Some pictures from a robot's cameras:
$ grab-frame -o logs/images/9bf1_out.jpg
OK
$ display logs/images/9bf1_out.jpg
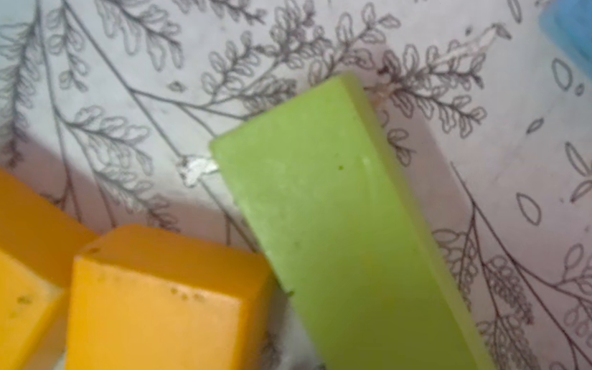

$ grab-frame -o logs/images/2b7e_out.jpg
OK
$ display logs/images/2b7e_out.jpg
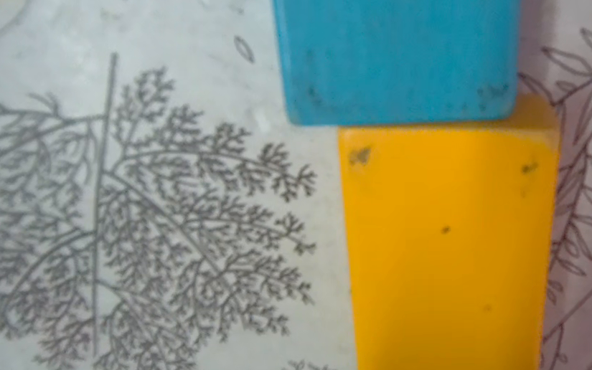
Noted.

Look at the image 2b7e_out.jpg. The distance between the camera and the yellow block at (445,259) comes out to 6.8 centimeters.
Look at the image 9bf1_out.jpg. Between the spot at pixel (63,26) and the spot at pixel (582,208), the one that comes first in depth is the spot at pixel (582,208).
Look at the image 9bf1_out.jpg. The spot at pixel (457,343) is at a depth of 7.8 centimeters.
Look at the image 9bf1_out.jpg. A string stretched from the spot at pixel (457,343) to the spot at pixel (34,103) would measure 8.5 centimeters.
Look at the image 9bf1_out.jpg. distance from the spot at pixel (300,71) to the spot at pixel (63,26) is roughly 4.2 centimeters
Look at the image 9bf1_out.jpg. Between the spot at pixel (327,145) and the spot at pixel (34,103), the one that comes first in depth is the spot at pixel (327,145).
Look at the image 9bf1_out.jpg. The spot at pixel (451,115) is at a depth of 8.2 centimeters.
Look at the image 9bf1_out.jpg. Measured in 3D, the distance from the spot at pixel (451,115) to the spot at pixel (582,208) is 2.9 centimeters.
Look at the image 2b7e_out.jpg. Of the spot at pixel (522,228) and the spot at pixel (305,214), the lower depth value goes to the spot at pixel (522,228).
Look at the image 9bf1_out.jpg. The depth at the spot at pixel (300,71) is 8.8 centimeters.
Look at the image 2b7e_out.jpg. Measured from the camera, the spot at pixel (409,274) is 7.1 centimeters away.
